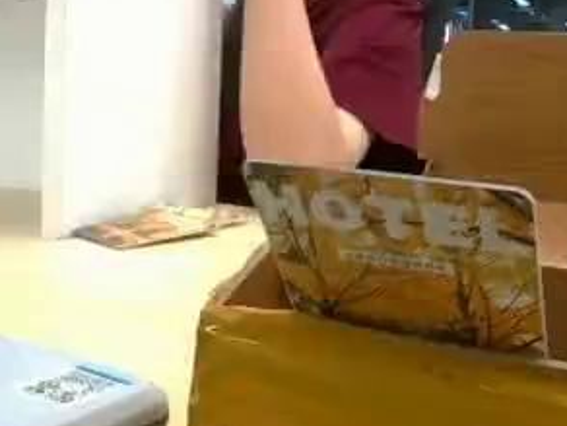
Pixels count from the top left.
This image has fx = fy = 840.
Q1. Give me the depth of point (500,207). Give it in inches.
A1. Roughly 5.0 in.

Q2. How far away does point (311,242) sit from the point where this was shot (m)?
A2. Point (311,242) sits about 0.153 m away.

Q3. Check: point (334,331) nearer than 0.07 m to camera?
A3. no

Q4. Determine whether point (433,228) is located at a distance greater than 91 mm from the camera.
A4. yes

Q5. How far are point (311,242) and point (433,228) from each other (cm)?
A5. About 2.6 cm.

